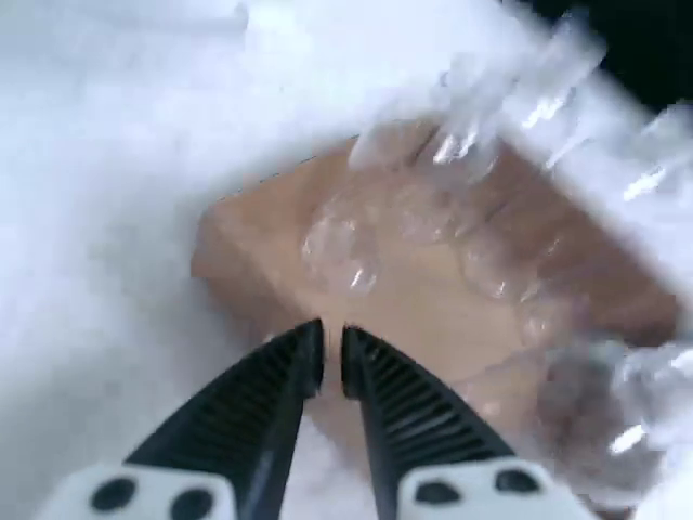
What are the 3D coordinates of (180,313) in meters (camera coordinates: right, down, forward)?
(-0.068, 0.020, 0.188)

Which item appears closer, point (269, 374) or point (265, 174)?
point (269, 374)

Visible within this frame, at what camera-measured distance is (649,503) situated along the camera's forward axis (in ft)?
0.767

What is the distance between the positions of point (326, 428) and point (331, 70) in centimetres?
20.5

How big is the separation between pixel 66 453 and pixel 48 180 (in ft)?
0.337

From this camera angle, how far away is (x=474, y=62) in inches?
13.83

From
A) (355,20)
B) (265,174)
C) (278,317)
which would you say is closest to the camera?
(278,317)

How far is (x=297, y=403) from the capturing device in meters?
0.108

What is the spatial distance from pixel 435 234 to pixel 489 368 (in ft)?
0.238

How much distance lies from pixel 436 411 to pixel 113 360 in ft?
0.413

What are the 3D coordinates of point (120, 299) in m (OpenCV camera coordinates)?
(-0.087, 0.014, 0.181)

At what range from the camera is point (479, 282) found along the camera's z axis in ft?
0.829

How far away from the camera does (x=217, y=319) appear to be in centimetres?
19.3

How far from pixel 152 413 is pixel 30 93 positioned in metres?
0.143

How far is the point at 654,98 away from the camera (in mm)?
572

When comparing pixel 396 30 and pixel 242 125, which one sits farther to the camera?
pixel 396 30

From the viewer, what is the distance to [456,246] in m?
0.258

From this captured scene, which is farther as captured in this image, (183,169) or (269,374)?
(183,169)

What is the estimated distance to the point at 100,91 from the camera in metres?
0.218

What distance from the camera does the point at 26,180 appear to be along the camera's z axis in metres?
0.187

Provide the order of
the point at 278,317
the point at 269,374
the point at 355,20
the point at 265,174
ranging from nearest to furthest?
1. the point at 269,374
2. the point at 278,317
3. the point at 265,174
4. the point at 355,20

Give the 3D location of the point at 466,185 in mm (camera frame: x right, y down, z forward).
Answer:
(57, -39, 254)

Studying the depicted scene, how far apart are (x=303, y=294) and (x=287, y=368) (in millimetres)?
101
